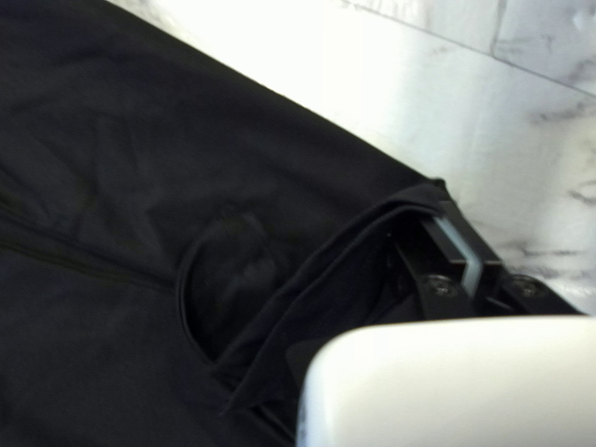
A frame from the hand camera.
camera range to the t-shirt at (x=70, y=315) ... 20 centimetres.
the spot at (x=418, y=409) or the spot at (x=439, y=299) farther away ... The spot at (x=439, y=299).
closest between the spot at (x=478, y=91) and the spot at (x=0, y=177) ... The spot at (x=0, y=177).
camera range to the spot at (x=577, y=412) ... 7 centimetres.
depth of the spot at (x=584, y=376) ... 8 centimetres.
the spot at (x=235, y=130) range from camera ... 22 centimetres.
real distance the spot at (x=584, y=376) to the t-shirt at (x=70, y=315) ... 20 centimetres.
